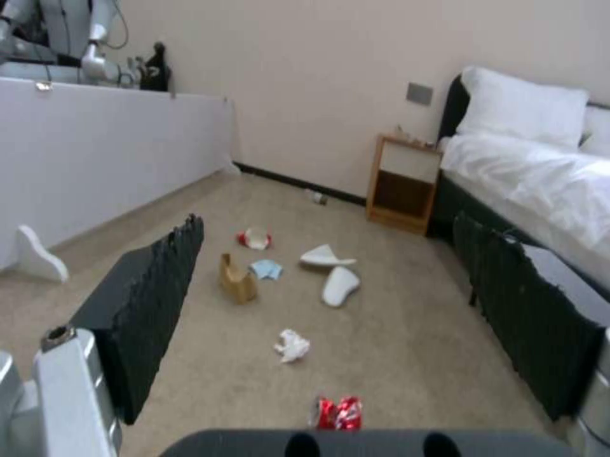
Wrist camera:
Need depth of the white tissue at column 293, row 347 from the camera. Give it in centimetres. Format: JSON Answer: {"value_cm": 88.2}
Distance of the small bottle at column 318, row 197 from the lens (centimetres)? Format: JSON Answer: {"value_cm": 221.1}
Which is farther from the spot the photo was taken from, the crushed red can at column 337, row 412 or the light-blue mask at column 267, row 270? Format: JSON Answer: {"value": "light-blue mask"}
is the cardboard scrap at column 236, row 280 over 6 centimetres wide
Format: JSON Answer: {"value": true}
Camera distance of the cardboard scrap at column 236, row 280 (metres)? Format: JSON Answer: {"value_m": 1.101}
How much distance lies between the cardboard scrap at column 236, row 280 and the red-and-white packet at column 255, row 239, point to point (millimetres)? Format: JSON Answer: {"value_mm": 326}
